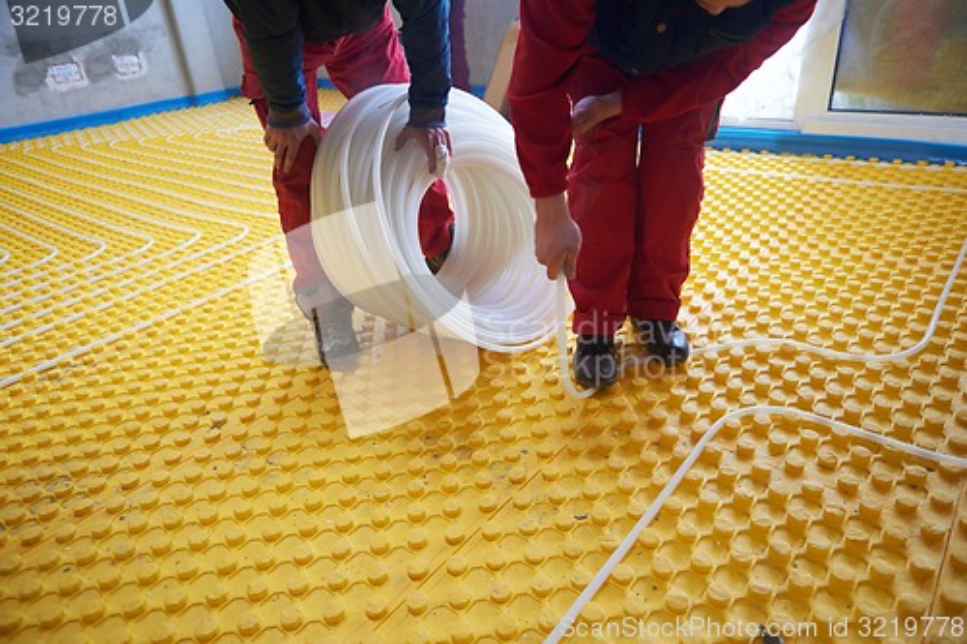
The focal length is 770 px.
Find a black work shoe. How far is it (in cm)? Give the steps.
Position in the image: (335, 335)
Edge pixels: (327, 304), (343, 366)
Apparent size = √((343 − 327)² + (366 − 304)²) = 64 px
Actual size ≈ 17.9 cm
Depth = focal length × actual size ÷ apparent size = 770 × 17.9 ÷ 64 = 215.4 cm
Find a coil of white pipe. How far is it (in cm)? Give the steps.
Position in the image: (389, 225)
Edge pixels: (335, 117), (538, 345)
Apparent size = √((538 − 335)² + (345 − 117)²) = 305 px
Actual size ≈ 79.2 cm
Depth = focal length × actual size ÷ apparent size = 770 × 79.2 ÷ 305 = 199.9 cm
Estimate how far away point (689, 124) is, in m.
1.83
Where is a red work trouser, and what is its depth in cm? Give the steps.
Position in the image: (349, 80)
Edge pixels: (325, 281), (337, 39)
Apparent size = √((337 − 325)² + (281 − 39)²) = 242 px
Actual size ≈ 70.2 cm
Depth = focal length × actual size ÷ apparent size = 770 × 70.2 ÷ 242 = 223.4 cm
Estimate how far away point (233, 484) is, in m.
1.74
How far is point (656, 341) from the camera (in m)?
2.00
